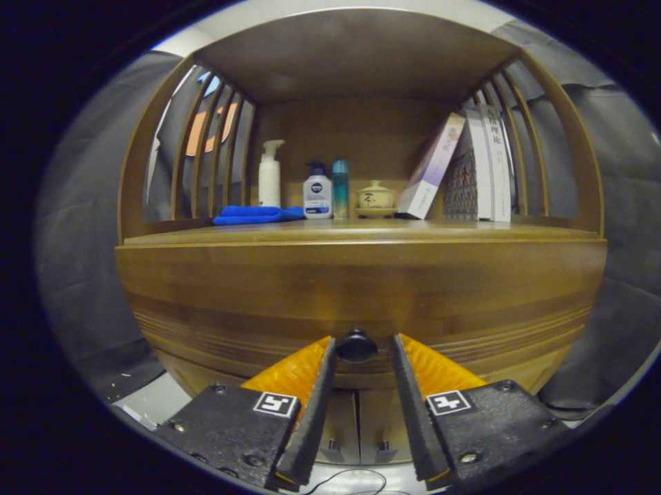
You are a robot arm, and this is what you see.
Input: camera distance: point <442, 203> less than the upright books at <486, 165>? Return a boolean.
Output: False
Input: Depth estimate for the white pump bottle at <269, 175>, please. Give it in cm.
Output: About 41.8 cm.
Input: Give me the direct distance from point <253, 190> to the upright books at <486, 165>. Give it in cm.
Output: About 49.4 cm.
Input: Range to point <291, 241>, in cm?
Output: About 14.3 cm.
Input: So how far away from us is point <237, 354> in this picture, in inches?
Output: About 6.3 in.
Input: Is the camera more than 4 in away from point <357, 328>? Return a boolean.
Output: True
